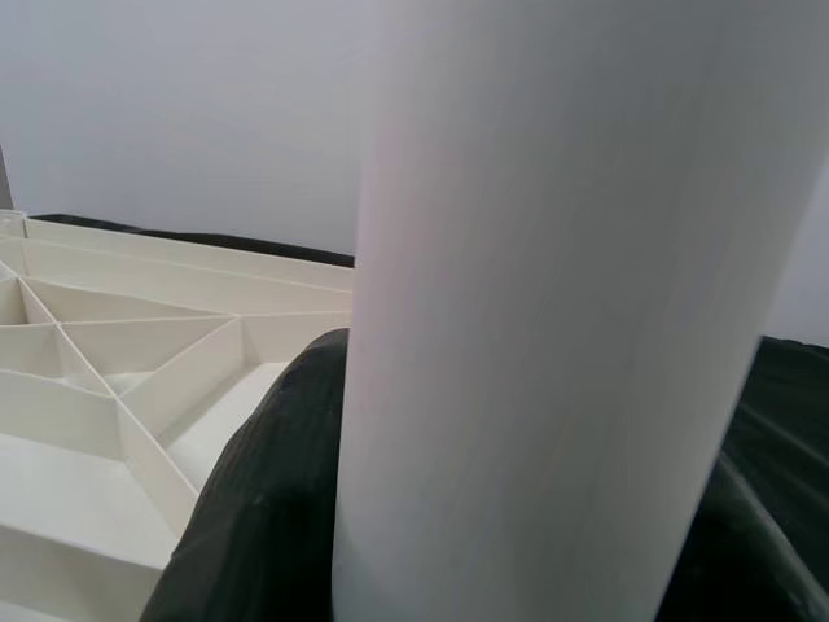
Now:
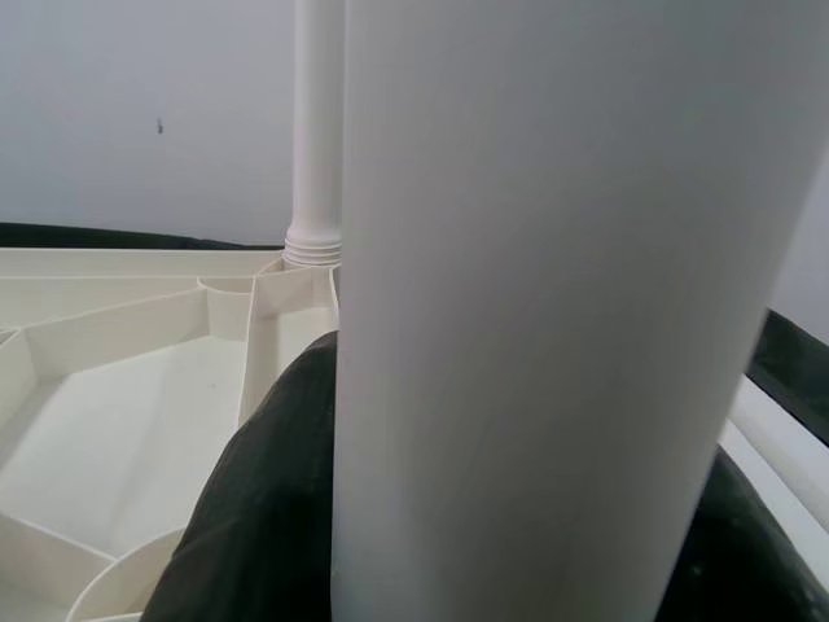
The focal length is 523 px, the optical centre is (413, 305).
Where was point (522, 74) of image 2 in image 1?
out of view
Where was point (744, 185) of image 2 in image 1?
out of view
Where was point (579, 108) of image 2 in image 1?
out of view
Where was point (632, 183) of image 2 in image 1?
out of view
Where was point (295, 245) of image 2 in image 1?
hidden
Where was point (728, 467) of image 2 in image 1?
on the gripper
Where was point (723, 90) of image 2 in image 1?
out of view
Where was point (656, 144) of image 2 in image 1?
out of view
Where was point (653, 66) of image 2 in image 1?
out of view
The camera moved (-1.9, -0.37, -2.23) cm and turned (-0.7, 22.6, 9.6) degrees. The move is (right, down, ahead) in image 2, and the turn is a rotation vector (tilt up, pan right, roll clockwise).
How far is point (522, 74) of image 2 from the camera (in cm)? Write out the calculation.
In image 1: out of view, so can't triangulate
Estimated depth ≈ 4.4 cm
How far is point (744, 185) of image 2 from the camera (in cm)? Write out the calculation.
In image 1: out of view, so can't triangulate
Estimated depth ≈ 4.7 cm
